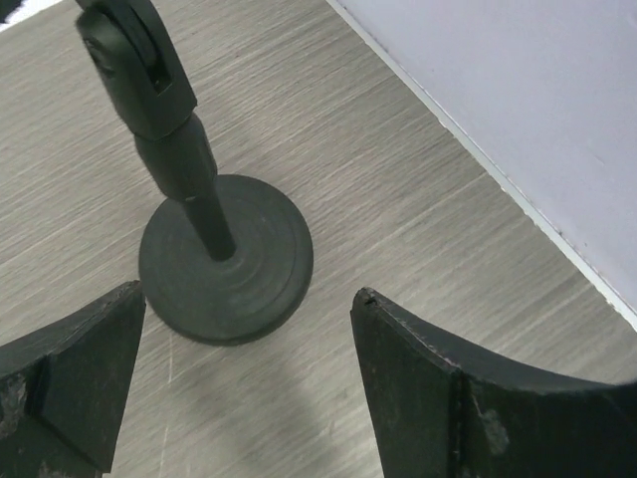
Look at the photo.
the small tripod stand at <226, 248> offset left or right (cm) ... 1.3 to the left
